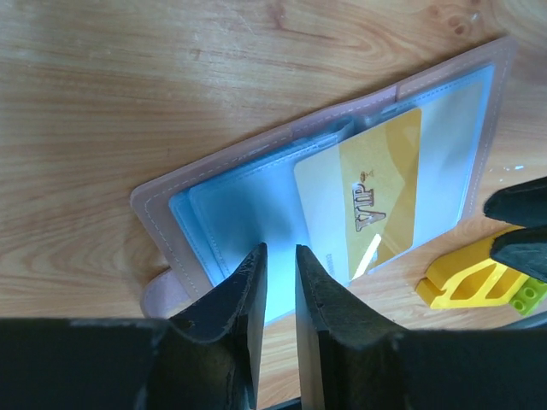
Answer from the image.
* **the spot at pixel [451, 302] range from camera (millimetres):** 259
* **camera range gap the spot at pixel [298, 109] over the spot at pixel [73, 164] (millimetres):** 20
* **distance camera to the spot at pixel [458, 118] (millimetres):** 160
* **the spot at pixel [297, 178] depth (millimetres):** 138
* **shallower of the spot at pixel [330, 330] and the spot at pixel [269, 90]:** spot at pixel [330, 330]
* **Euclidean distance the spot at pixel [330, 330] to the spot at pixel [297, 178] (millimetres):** 77
